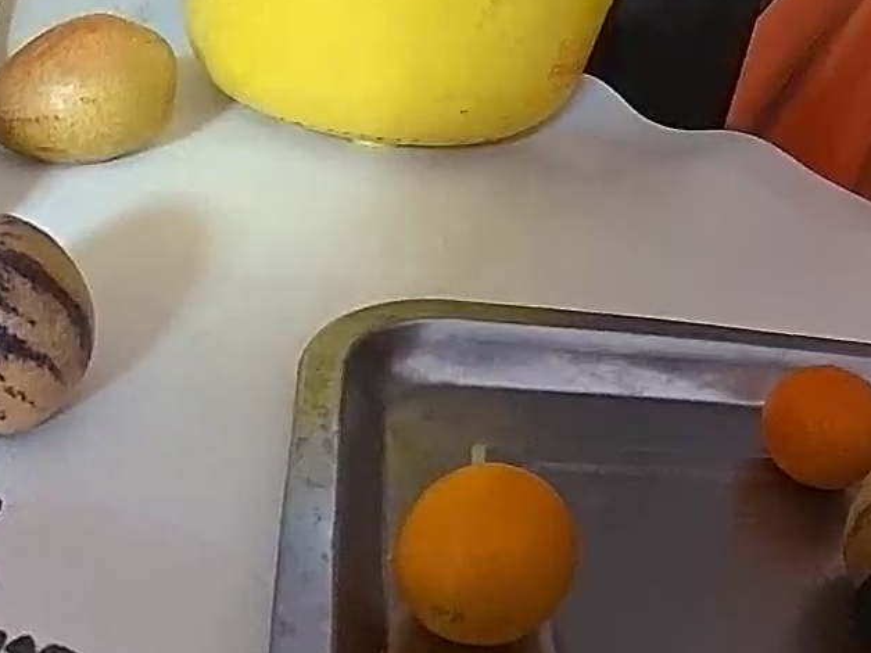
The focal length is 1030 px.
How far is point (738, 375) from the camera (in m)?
0.29
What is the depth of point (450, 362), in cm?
27.1
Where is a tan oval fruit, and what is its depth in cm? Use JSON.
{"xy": [81, 88], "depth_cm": 31.3}
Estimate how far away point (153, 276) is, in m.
0.28
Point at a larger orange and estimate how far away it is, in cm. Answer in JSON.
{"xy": [486, 555], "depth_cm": 18.4}
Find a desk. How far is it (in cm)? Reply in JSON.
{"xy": [185, 282], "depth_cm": 28.5}
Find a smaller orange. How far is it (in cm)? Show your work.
Pixel: (825, 427)
Endpoints: (825, 365), (825, 491)
Size in the image = 491 - 365 = 126 px
Physical size ≈ 3.2 cm
Depth = focal length * physical size / size in the image = 1030 * 3.2 / 126 = 26.2 cm
